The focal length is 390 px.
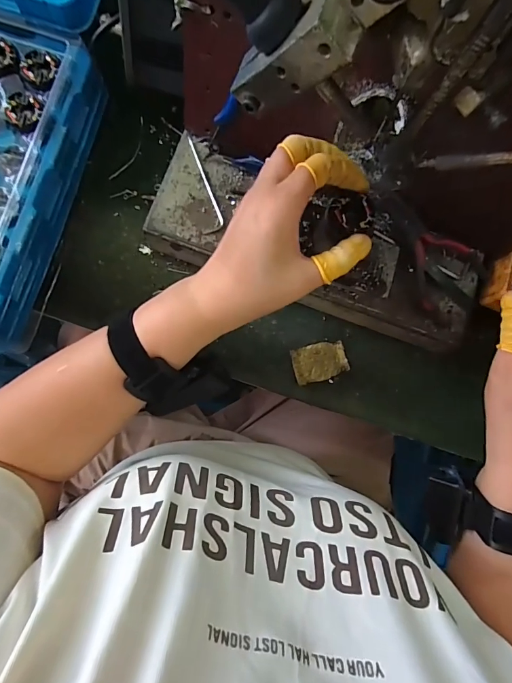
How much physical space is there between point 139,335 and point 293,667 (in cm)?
20.3

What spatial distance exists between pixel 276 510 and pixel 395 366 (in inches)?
7.57

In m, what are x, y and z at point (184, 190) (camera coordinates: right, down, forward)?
(-0.062, -0.132, 0.338)

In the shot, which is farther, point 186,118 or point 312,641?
point 186,118

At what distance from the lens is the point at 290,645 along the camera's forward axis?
198 mm

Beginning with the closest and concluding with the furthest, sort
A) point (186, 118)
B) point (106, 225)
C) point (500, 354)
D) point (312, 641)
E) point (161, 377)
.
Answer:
point (312, 641), point (161, 377), point (500, 354), point (186, 118), point (106, 225)

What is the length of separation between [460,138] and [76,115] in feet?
1.006

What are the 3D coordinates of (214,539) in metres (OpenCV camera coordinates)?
(-0.024, 0.117, 0.230)

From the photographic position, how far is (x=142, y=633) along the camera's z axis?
6.78 inches

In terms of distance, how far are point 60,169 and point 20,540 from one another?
0.282m

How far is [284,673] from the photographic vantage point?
0.185 m

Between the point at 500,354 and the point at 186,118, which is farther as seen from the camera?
the point at 186,118

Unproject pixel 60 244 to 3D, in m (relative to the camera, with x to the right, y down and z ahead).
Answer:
(-0.181, -0.090, 0.359)

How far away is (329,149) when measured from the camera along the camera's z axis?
26.4cm

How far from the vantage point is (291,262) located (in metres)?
0.250

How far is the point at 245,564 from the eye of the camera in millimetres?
229

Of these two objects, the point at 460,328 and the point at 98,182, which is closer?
the point at 460,328

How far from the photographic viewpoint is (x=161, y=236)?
33.2 cm

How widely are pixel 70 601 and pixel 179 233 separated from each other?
0.861 feet

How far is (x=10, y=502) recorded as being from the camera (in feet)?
0.801

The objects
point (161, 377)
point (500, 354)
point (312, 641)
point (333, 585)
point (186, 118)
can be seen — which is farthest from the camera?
point (186, 118)

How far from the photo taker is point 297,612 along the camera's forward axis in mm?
216

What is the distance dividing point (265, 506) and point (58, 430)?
153 millimetres
